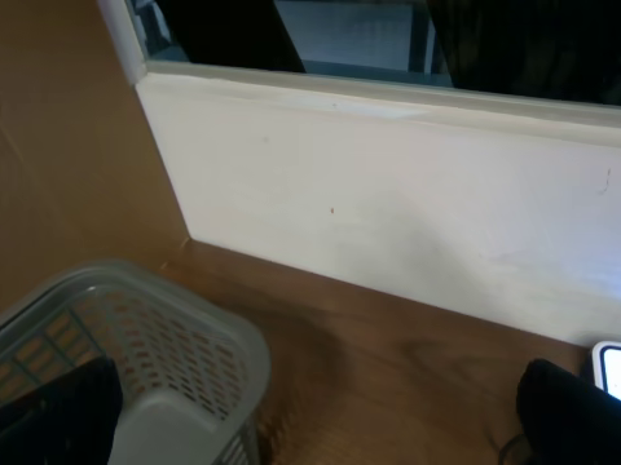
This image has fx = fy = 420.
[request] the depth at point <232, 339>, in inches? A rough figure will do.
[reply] 16 inches
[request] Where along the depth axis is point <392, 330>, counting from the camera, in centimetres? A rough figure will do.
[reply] 73 centimetres
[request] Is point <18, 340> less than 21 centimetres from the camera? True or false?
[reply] false
